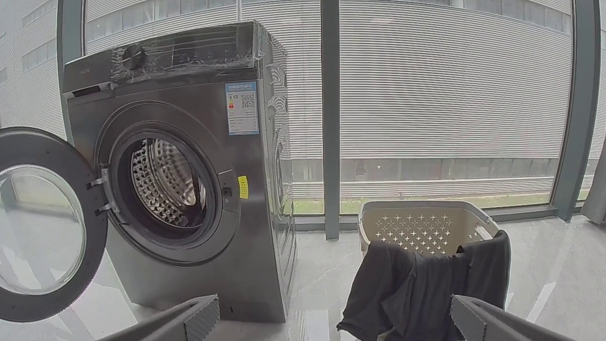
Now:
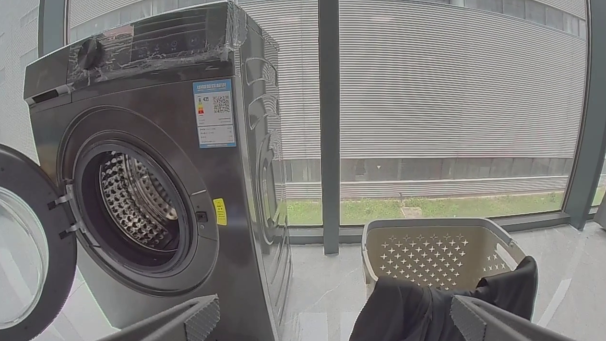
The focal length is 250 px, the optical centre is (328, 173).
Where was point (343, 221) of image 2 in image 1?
[343, 211]
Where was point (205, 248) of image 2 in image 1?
[227, 219]
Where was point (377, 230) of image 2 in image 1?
[371, 210]
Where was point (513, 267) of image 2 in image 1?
[488, 239]
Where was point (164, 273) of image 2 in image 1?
[188, 245]
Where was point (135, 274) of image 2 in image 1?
[160, 247]
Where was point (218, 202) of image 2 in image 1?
[241, 179]
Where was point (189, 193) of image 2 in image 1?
[217, 172]
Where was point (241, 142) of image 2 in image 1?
[262, 131]
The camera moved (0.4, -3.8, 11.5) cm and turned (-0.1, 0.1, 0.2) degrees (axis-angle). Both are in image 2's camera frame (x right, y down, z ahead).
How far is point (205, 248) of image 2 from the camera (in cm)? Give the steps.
Same point in image 1: (227, 219)
Lens distortion: too large to triangulate
Depth by eye ≈ 46.3 cm
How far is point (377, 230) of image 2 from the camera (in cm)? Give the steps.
Same point in image 1: (371, 210)
Lens distortion: small
Corrected for the turn = (371, 210) rotated by (0.1, -0.1, -0.2) degrees = (371, 209)
Shift in y = 209 − 230 = -21 px
Pixels from centre = 209 − 173 = 36 px
Depth = (focal length × move down − pixels from centre × move ahead) / shift = (250 × (-3.8) − 36 × 11.5) / (-21) = (-950 − 414) / (-21) = -1364 / (-21) = 65.0 cm
